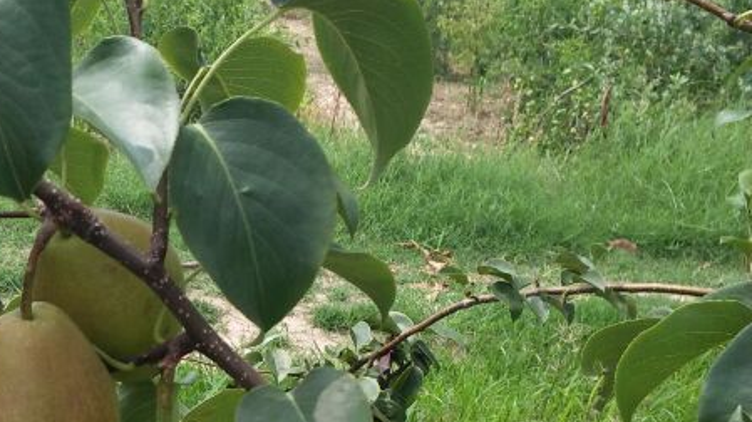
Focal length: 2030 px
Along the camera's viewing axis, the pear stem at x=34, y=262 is 67 cm out.
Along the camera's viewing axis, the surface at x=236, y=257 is 64 cm out.
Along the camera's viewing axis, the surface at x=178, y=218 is 64 cm out.
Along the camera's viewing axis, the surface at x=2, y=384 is 65 cm out.
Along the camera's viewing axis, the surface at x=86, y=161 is 78 cm out.
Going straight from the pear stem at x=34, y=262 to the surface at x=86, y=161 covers 12 cm.
